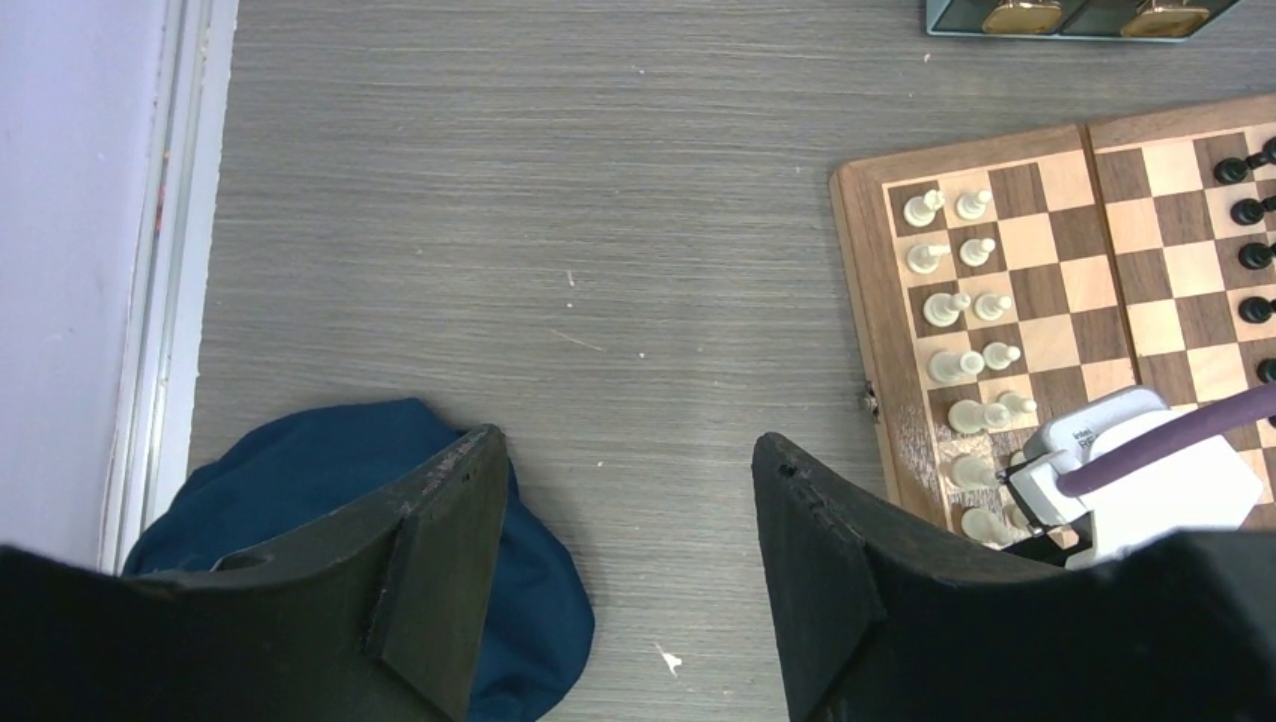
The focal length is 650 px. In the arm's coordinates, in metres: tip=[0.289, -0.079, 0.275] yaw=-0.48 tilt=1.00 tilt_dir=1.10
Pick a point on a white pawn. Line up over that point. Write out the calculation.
White pawn: at (945, 304)
Going straight down, the gripper lands at: (643, 447)
Error right in the image ≈ 0.174 m
Error up in the image ≈ 0.079 m
Image right, in the arm's axes = (cos(yaw), sin(yaw)) = (cos(-0.48), sin(-0.48)) = (0.887, -0.462)
Image up, in the arm's axes = (-sin(yaw), cos(yaw)) = (0.462, 0.887)
Move = error right × image right + error up × image up = 0.174 × (0.887, -0.462) + 0.079 × (0.462, 0.887) = (0.191, -0.010) m
Goal = tip + move = (0.289, -0.079) + (0.191, -0.010) = (0.480, -0.089) m
Distance to move = √(0.191² + (-0.010)²) = 0.191 m
Lined up to begin with (within 0.02 m)? 0.191 ≥ 0.02, so no
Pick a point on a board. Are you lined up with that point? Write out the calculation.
Board: at (1057, 218)
Going straight down, the gripper lands at: (643, 447)
Error right in the image ≈ 0.246 m
Error up in the image ≈ 0.132 m
Image right, in the arm's axes = (cos(yaw), sin(yaw)) = (cos(-0.48), sin(-0.48)) = (0.887, -0.462)
Image up, in the arm's axes = (-sin(yaw), cos(yaw)) = (0.462, 0.887)
Move = error right × image right + error up × image up = 0.246 × (0.887, -0.462) + 0.132 × (0.462, 0.887) = (0.279, 0.003) m
Goal = tip + move = (0.289, -0.079) + (0.279, 0.003) = (0.568, -0.076) m
Distance to move = √(0.279² + 0.003²) = 0.279 m
Lined up (within 0.02 m)? 0.279 ≥ 0.02, so no
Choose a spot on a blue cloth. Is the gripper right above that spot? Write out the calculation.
Blue cloth: at (325, 455)
Going straight down, the gripper lands at: (643, 447)
Error right in the image ≈ -0.179 m
Error up in the image ≈ -0.004 m
Image right, in the arm's axes = (cos(yaw), sin(yaw)) = (cos(-0.48), sin(-0.48)) = (0.887, -0.462)
Image up, in the arm's axes = (-sin(yaw), cos(yaw)) = (0.462, 0.887)
Move = error right × image right + error up × image up = -0.179 × (0.887, -0.462) + (-0.004) × (0.462, 0.887) = (-0.161, 0.079) m
Goal = tip + move = (0.289, -0.079) + (-0.161, 0.079) = (0.128, 0.000) m
Distance to move = √((-0.161)² + 0.079²) = 0.179 m
Lined up (within 0.02 m)? 0.179 ≥ 0.02, so no
